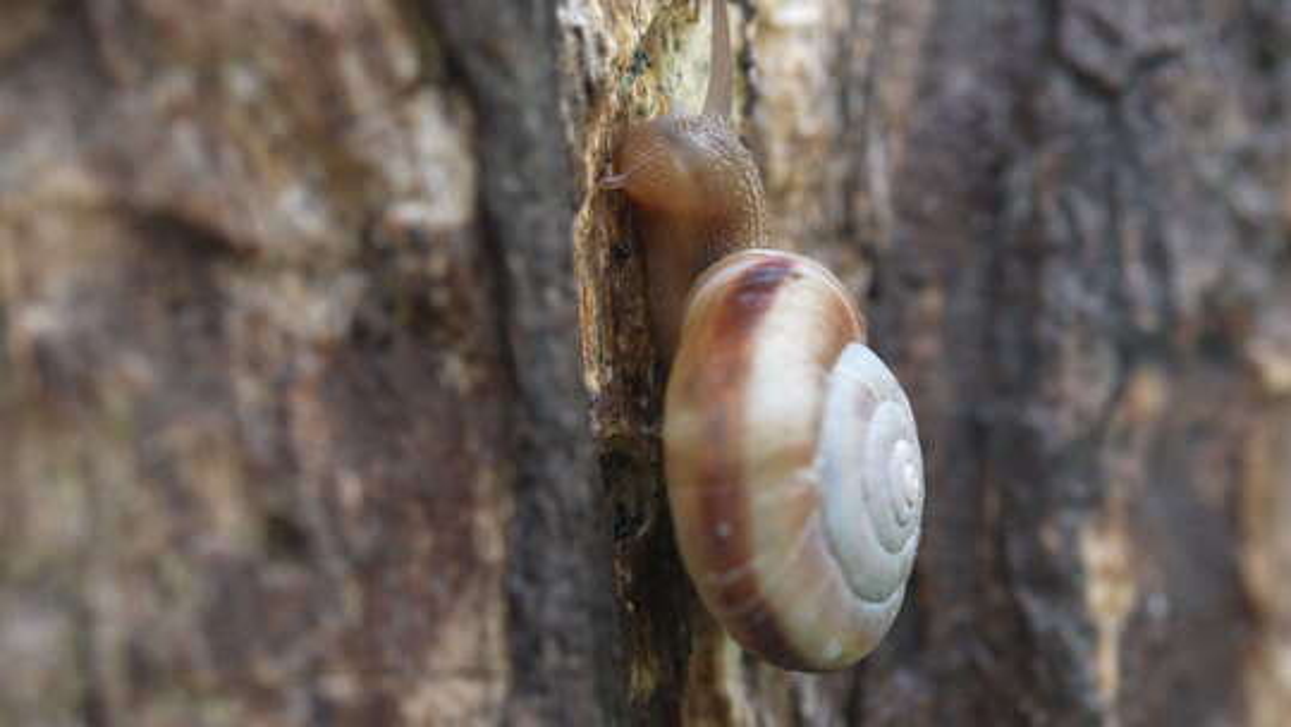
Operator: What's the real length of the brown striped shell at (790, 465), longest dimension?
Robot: That's around 0.021 m.
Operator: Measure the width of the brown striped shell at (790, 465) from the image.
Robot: Best guess: 0.012 m.
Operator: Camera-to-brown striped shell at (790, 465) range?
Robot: Somewhere near 0.088 m.
